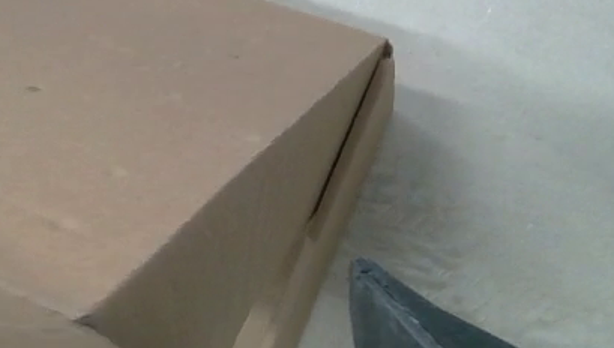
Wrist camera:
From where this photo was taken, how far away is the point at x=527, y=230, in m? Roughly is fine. approx. 0.28 m
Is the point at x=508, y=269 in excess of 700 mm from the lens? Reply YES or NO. NO
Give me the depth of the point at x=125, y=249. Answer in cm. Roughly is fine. approx. 11 cm
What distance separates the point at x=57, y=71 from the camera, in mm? approx. 163 mm
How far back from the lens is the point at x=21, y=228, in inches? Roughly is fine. approx. 4 in
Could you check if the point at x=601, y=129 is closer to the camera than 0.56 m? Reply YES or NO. YES
